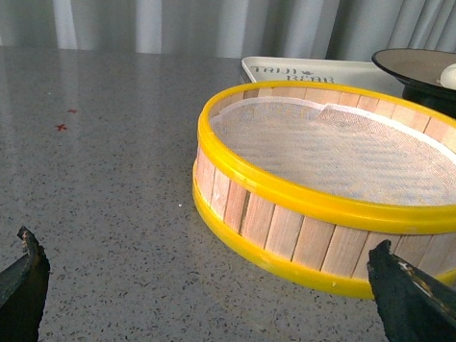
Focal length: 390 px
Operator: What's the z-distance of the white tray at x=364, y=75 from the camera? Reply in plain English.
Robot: Estimated at 66.7 cm.
